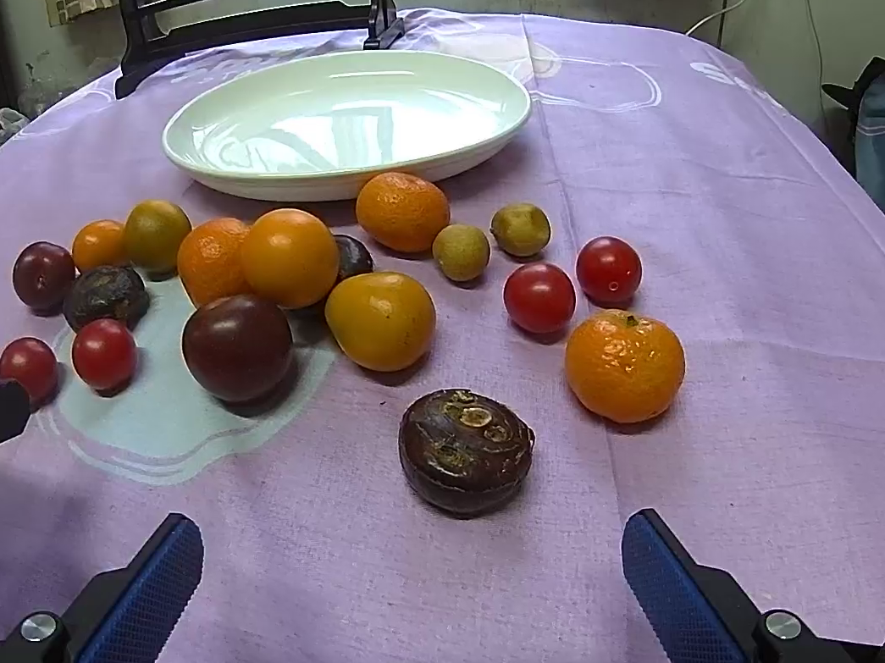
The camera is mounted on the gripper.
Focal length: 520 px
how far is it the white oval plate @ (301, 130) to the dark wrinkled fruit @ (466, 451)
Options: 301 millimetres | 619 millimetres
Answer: 301 millimetres
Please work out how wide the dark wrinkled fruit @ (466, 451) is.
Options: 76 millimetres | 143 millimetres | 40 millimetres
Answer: 40 millimetres
